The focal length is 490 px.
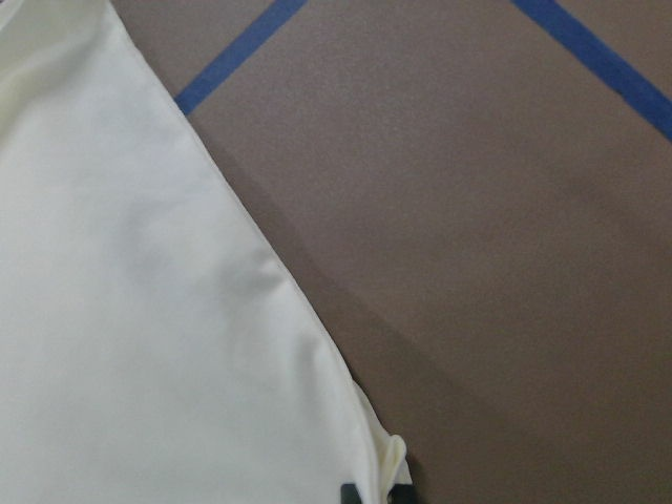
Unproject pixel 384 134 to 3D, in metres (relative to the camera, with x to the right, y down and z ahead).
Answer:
(0.017, -0.043, 0.179)

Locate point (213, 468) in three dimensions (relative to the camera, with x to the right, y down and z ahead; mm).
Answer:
(-44, 78, 173)

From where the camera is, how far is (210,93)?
196mm

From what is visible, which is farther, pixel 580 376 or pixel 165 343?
pixel 165 343

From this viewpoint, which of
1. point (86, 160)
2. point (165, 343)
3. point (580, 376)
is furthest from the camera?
point (86, 160)

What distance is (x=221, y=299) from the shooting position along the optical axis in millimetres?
179

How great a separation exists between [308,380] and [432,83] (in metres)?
0.116

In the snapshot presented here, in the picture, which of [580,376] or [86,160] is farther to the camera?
[86,160]

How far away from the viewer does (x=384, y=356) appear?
0.554 feet

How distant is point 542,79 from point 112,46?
175 mm

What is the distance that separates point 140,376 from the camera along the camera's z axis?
0.183 metres

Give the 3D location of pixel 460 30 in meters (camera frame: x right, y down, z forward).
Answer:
(0.045, -0.080, 0.178)

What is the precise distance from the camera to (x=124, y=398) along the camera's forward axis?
183 mm

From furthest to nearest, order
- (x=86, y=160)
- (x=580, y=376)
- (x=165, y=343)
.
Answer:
(x=86, y=160) > (x=165, y=343) > (x=580, y=376)

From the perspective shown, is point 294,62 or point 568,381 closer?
point 568,381

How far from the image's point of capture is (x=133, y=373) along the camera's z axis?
0.184 m

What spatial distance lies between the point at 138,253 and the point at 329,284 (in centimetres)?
7.7

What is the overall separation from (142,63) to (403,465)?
0.188 metres

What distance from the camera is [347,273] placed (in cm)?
17.5

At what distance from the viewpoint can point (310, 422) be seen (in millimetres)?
166

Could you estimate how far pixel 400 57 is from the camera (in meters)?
0.181

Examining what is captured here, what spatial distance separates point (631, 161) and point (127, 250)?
0.185 meters

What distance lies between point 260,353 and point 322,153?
7.7 centimetres
